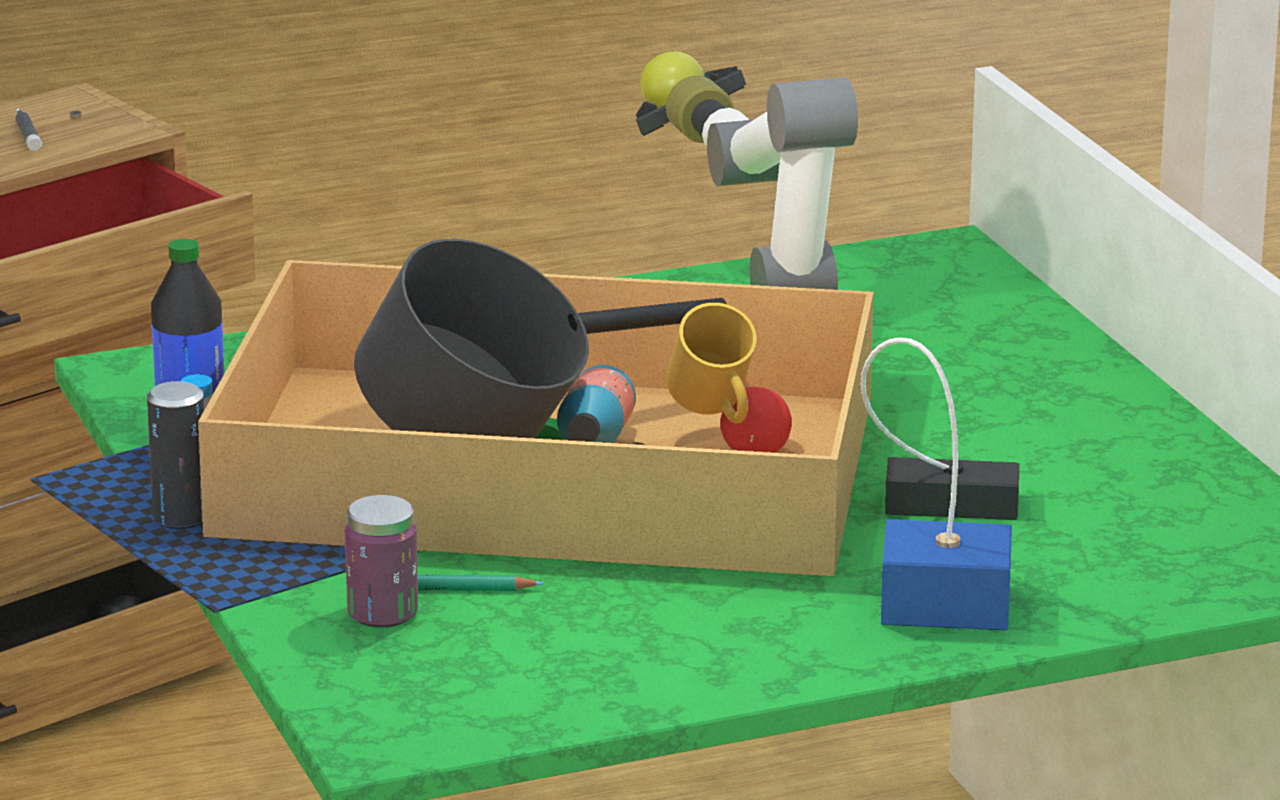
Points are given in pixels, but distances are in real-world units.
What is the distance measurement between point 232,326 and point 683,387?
2250 millimetres

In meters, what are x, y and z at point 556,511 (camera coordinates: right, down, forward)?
(-0.078, 0.104, 3.961)

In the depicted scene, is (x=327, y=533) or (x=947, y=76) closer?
(x=327, y=533)

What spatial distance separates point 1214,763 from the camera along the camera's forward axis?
438.6cm

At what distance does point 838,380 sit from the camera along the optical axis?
4.30m

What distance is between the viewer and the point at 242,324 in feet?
20.58

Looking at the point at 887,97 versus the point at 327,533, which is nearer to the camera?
the point at 327,533

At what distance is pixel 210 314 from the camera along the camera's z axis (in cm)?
415.4

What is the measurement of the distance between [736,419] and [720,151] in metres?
0.54

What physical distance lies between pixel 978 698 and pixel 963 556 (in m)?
1.11

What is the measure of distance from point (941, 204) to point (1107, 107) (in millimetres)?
538

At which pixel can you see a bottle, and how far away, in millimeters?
(597, 405), 4093 millimeters

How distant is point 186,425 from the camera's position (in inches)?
157.12

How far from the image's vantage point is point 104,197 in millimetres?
5115

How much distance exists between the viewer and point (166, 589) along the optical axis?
5361 mm

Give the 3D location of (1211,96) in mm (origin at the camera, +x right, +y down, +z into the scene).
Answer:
(786, -417, 5838)

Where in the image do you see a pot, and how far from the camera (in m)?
(481, 342), 4.207 m

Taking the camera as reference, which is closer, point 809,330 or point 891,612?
point 891,612

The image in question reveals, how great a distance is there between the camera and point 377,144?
273.77 inches
